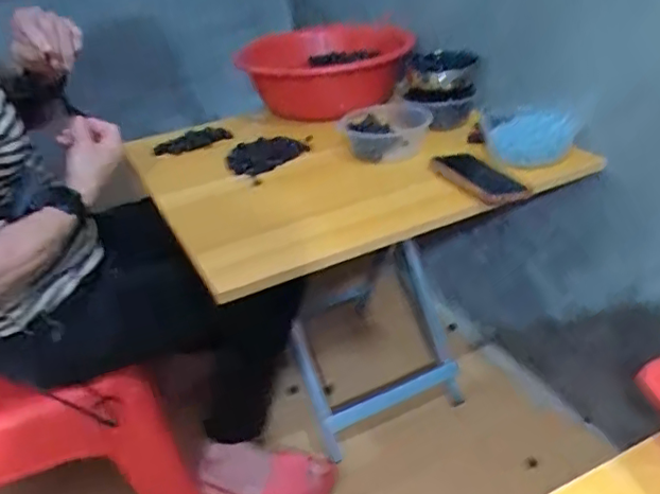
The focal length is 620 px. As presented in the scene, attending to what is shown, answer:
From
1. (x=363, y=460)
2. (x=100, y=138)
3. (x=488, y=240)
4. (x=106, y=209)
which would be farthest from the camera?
(x=488, y=240)

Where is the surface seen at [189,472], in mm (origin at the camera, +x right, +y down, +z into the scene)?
(-228, 365, 1001)

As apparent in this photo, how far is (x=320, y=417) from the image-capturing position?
1.07m

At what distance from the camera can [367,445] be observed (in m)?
1.13

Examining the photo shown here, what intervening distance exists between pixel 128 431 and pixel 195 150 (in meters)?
0.48

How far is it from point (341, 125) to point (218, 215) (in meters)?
0.33

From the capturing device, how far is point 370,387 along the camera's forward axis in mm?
1303

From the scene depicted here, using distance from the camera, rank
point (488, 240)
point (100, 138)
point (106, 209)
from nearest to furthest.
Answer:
point (100, 138)
point (106, 209)
point (488, 240)

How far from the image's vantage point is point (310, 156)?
3.347ft

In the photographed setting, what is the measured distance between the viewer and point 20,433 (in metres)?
0.83

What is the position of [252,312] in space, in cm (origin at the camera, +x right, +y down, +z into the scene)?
(-12.9, 10.8, 102.1)

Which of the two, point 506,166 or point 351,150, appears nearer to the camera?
point 506,166

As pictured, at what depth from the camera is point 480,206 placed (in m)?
0.83

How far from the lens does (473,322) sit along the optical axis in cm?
134.6

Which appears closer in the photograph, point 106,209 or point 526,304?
point 106,209

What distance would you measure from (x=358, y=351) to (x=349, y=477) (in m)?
0.32

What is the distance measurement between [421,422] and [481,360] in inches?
7.59

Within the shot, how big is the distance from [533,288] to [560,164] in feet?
1.36

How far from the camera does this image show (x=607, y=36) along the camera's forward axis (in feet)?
3.44

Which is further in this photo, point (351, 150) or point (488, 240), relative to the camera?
point (488, 240)

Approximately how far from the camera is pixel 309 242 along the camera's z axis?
0.78 m

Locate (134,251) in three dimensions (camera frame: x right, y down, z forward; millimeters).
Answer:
(-272, 7, 860)

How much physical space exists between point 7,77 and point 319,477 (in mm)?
780
